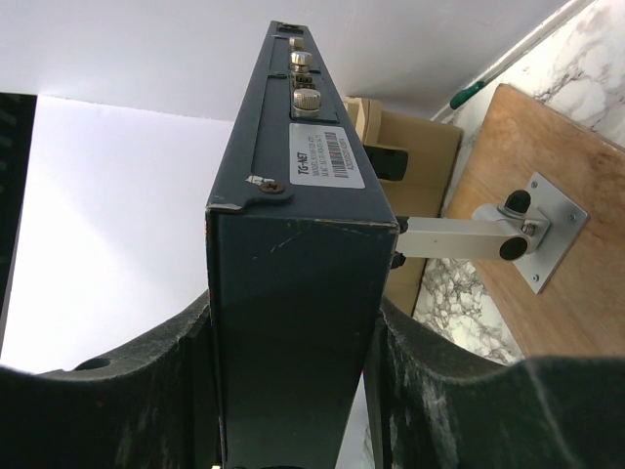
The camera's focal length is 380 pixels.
Q: Give the along-axis distance from the fingertip plane to the metal bracket at (567, 217).
a: 0.07 m
b: 0.17 m
c: 0.11 m
A: b: 0.17 m
Q: Looking at the image, how far left or right of the fingertips is the metal bracket at (567, 217)?
a: right: 0.26 m
b: left: 0.26 m
A: a: right: 0.26 m
